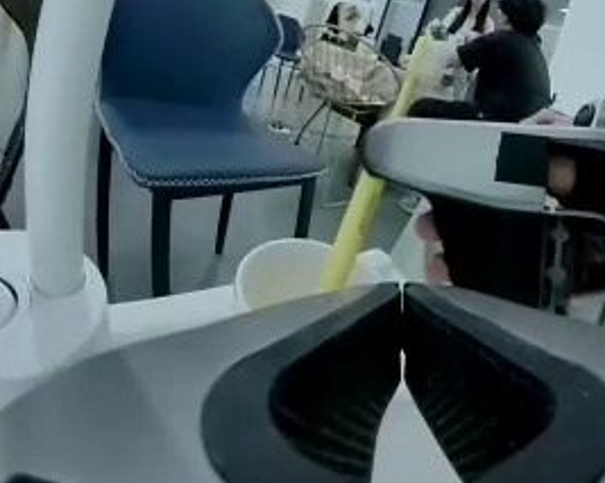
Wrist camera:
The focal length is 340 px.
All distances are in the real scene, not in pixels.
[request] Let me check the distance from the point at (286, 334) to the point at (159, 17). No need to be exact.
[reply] Just about 80 cm.
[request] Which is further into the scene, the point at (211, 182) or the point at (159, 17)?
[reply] The point at (159, 17) is the farther one.
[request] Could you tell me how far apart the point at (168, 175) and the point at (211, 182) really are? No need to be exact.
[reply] Looks like 7 cm.
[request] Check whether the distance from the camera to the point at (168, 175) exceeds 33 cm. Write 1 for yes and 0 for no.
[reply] 1
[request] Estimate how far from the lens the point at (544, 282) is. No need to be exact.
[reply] Close to 15 cm.
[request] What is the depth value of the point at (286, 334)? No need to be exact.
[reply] Maybe 9 cm.
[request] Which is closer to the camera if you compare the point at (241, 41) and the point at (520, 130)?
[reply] The point at (520, 130) is nearer the lens.
